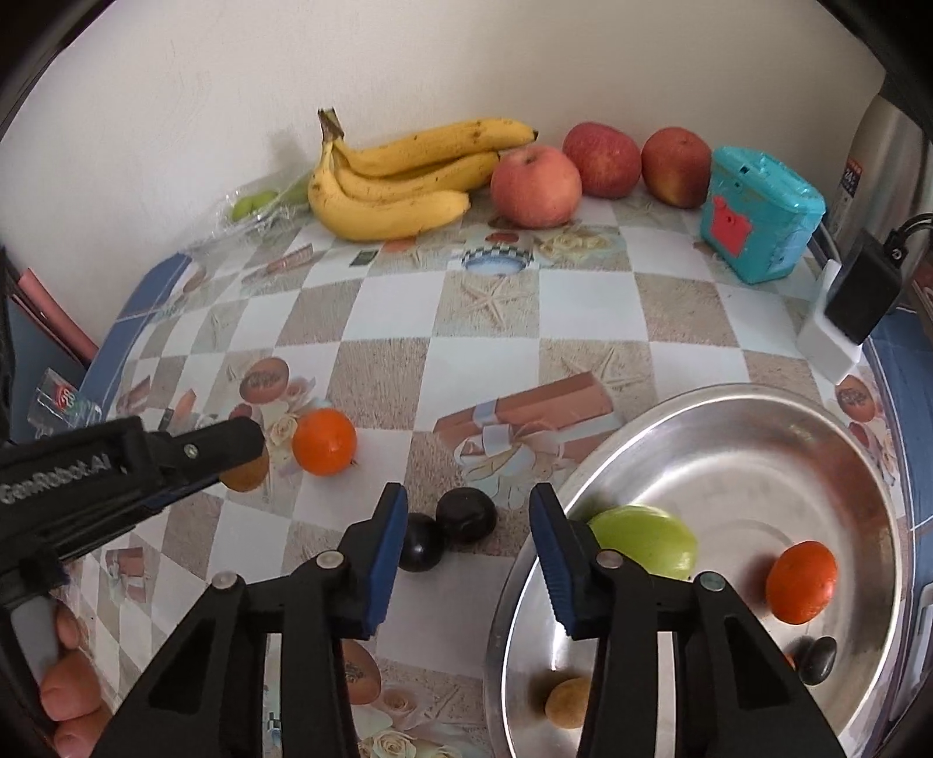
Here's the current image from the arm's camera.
<question>Would the centre of the photo get closer to the green fruit at (649,535) if the green fruit at (649,535) were nudged slightly rightward?</question>
<answer>no</answer>
<question>Pulled directly away from the camera, would the orange at (325,438) lead the way ahead of the green fruit at (649,535)?</question>
<answer>yes</answer>
<question>Would the orange at (325,438) take up less of the picture if it were relocated to the green fruit at (649,535)'s position?</question>
<answer>no</answer>
<question>If this photo were rotated 90 degrees clockwise, would the green fruit at (649,535) be above or below the orange at (325,438)?</question>
<answer>below</answer>
<question>If the metal bowl at (759,469) were slid sideways to the farther side edge of the photo, which edge would it reach, left or right?</question>
<answer>left</answer>
